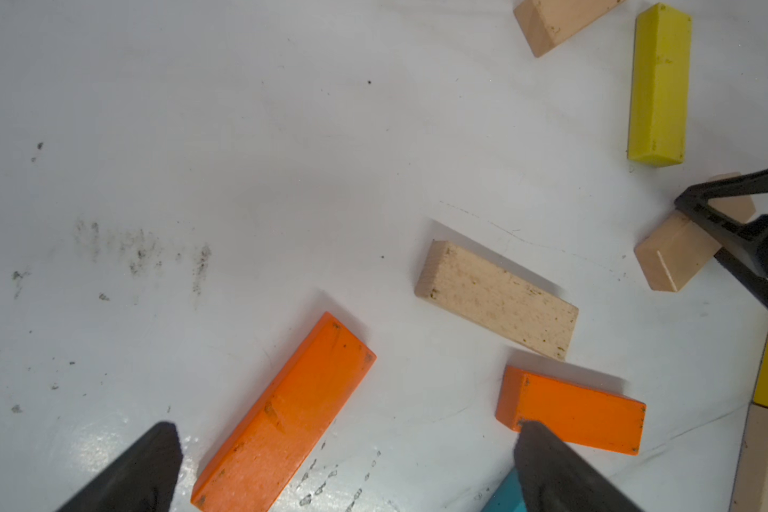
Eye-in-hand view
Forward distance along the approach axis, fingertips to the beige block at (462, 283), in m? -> 0.086 metres
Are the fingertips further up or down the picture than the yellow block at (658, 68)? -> down
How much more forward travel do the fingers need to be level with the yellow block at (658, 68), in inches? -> 6.8 inches
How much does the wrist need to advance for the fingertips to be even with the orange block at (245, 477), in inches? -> 1.1 inches
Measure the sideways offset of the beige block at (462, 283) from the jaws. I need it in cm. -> right 5.5 centimetres
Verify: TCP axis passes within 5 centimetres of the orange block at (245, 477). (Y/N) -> N
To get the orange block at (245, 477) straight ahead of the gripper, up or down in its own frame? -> down
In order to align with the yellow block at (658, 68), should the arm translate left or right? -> right
